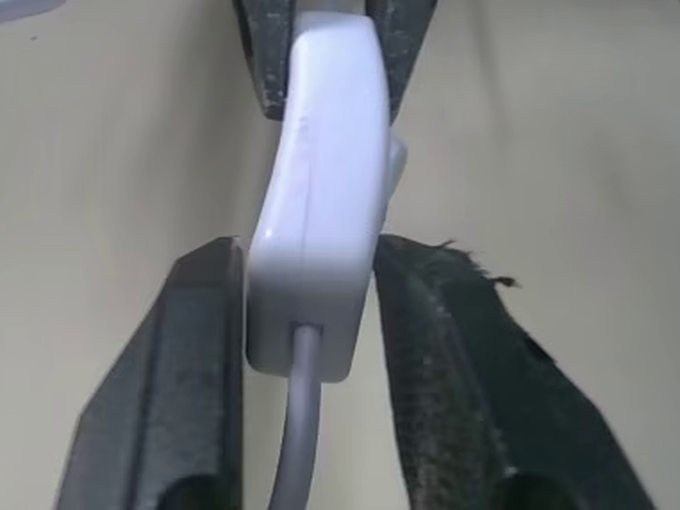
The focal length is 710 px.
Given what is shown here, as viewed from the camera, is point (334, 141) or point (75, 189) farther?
point (75, 189)

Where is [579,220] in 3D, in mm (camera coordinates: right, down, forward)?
(73, -11, 229)

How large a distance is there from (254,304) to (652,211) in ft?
0.60

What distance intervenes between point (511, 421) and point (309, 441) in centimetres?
2.8

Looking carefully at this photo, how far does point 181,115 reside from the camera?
25.1 cm

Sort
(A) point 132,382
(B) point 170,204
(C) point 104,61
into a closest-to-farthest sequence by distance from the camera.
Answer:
1. (A) point 132,382
2. (B) point 170,204
3. (C) point 104,61

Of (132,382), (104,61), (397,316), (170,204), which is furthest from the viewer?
(104,61)

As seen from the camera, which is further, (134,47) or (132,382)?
(134,47)

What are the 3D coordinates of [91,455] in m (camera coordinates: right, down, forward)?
(-0.022, 0.018, 0.062)

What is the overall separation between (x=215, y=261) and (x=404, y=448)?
0.03m

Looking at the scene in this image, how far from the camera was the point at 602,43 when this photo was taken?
291mm

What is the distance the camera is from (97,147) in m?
0.24

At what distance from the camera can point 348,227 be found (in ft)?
0.28

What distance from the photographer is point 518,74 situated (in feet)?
0.90

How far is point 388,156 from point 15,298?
148mm

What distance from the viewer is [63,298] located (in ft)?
0.65

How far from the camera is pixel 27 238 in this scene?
21.2 cm

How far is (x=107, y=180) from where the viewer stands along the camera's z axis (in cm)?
22.9

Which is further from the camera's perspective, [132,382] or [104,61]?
[104,61]

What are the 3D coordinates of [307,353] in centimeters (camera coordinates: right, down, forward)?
(-0.4, 1.2, 8.8)

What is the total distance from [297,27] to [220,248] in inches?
1.41

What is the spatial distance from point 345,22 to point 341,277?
0.131 feet

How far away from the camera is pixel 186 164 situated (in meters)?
0.23
